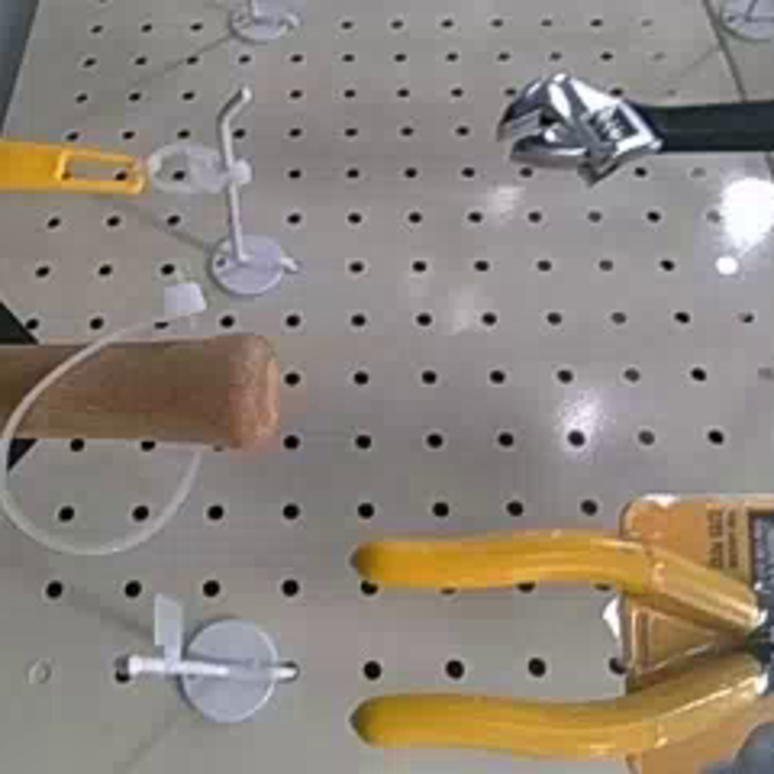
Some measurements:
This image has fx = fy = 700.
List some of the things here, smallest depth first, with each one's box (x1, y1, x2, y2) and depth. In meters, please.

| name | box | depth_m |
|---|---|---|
| yellow handled pliers | [352, 532, 768, 758] | 0.165 |
| white pegboard hook | [116, 593, 300, 722] | 0.238 |
| white pegboard hook | [210, 87, 300, 297] | 0.318 |

